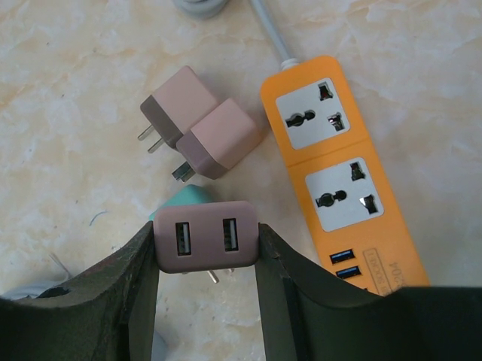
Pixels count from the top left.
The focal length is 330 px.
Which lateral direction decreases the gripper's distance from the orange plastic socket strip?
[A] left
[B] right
[B] right
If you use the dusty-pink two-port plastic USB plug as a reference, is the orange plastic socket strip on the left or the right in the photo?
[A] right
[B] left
[A] right
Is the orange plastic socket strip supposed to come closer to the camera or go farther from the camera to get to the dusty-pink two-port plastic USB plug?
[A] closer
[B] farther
[A] closer
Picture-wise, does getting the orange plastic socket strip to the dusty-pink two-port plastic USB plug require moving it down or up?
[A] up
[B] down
[B] down
